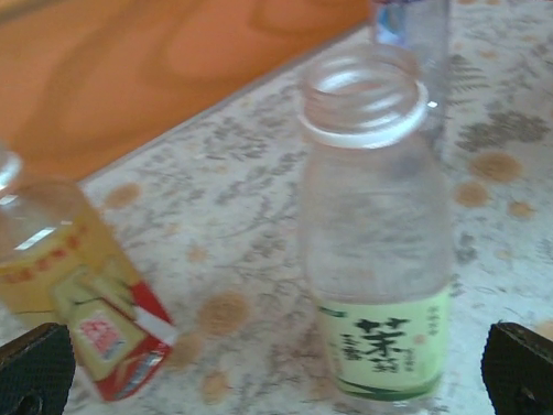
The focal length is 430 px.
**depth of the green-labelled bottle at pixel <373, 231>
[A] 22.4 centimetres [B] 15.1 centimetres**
B

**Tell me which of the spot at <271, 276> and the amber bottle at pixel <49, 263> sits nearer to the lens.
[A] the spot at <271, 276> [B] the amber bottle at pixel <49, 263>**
B

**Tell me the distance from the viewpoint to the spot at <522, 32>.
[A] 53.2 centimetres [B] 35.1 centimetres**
A

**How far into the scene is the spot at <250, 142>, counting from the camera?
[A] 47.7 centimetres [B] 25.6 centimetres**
A

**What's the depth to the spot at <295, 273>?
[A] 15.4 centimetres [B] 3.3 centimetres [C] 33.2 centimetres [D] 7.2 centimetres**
C

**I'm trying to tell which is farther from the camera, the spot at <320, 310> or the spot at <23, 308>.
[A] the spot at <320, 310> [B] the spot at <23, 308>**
B

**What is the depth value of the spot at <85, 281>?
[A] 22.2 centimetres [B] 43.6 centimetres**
A

